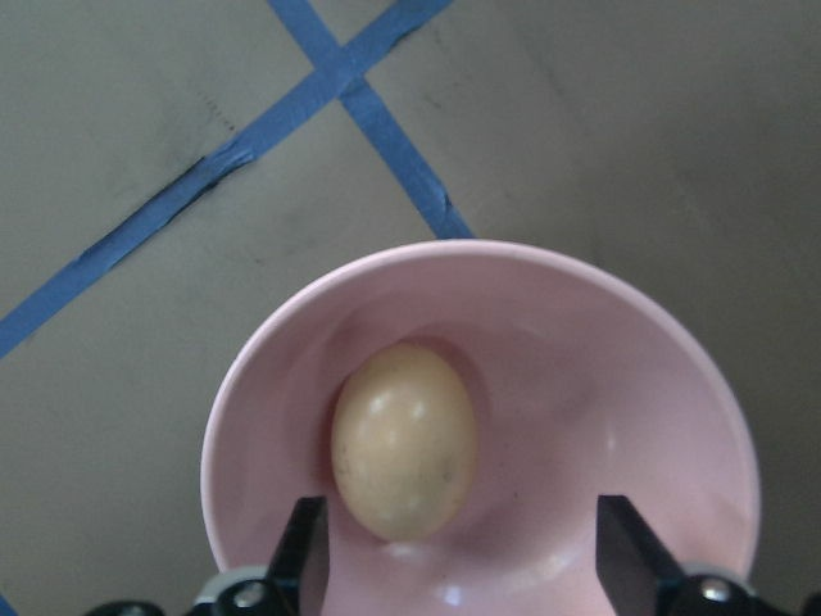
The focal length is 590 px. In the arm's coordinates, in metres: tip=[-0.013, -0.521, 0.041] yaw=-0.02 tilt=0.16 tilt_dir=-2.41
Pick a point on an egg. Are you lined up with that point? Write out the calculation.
Egg: at (403, 435)
Going straight down, the gripper lands at: (461, 505)
Error right in the picture: about -0.016 m
Error up in the picture: about 0.021 m
Picture right, in the arm's axes = (cos(yaw), sin(yaw)) = (cos(-0.02), sin(-0.02)) = (1.000, -0.020)
Picture up, in the arm's axes = (-sin(yaw), cos(yaw)) = (0.020, 1.000)
Move = error right * picture right + error up * picture up = -0.016 * (1.000, -0.020) + 0.021 * (0.020, 1.000) = (-0.016, 0.021) m
New position = tip + move = (-0.013, -0.521) + (-0.016, 0.021) = (-0.029, -0.500) m
Length of the move = sqrt((-0.016)^2 + 0.021^2) = 0.026 m
Lined up (within 0.02 m)? 0.026 >= 0.02, so no
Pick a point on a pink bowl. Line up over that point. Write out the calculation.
Pink bowl: at (599, 398)
Going straight down, the gripper lands at: (461, 505)
Error right in the picture: about 0.039 m
Error up in the picture: about 0.028 m
Picture right, in the arm's axes = (cos(yaw), sin(yaw)) = (cos(-0.02), sin(-0.02)) = (1.000, -0.020)
Picture up, in the arm's axes = (-sin(yaw), cos(yaw)) = (0.020, 1.000)
Move = error right * picture right + error up * picture up = 0.039 * (1.000, -0.020) + 0.028 * (0.020, 1.000) = (0.040, 0.027) m
New position = tip + move = (-0.013, -0.521) + (0.040, 0.027) = (0.027, -0.494) m
Length of the move = sqrt(0.040^2 + 0.027^2) = 0.048 m
Already lined up (within 0.02 m)? 0.048 >= 0.02, so no
